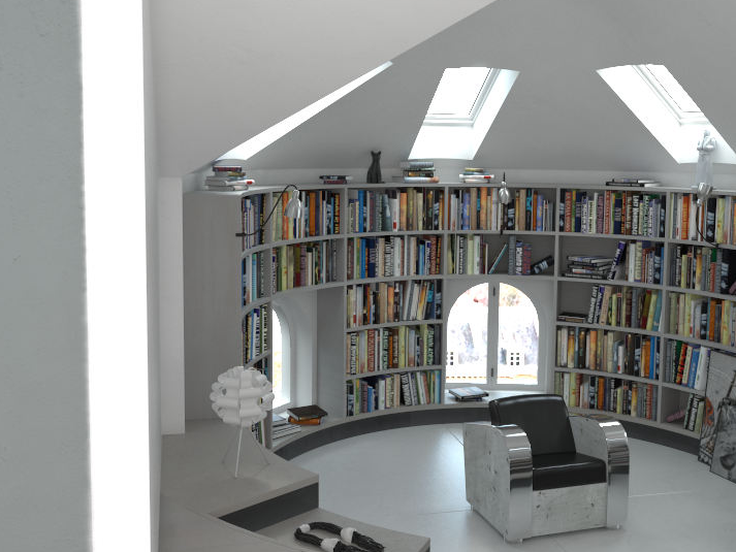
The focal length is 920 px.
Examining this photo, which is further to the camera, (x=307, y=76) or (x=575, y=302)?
(x=575, y=302)

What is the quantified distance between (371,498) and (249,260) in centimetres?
180

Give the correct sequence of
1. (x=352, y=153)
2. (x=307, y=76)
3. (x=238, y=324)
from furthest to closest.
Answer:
1. (x=352, y=153)
2. (x=238, y=324)
3. (x=307, y=76)

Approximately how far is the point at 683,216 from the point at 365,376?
9.24 ft

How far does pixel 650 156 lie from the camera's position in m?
7.28

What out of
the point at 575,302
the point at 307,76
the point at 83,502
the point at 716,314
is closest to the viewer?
the point at 83,502

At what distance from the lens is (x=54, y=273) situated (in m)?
2.56

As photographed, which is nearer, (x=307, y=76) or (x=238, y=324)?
(x=307, y=76)

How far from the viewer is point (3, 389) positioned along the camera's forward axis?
8.45ft

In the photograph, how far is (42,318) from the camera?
8.43 ft

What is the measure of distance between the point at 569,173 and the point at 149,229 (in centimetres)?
548

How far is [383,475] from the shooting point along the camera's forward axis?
665 cm

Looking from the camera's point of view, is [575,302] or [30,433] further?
[575,302]

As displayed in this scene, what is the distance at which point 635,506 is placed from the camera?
20.0 ft

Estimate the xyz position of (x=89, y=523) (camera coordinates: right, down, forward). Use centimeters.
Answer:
(-80, 71, 268)

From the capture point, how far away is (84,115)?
99.0 inches

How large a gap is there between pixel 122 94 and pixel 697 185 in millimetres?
5446

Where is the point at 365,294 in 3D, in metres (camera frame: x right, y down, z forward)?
(-0.02, 0.15, 7.44)

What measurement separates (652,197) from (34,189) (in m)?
5.74

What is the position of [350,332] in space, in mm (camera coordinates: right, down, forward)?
(-140, 456, 7419)

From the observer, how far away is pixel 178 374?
5295 millimetres

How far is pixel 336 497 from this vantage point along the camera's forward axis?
623cm

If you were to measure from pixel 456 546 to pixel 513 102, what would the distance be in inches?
133
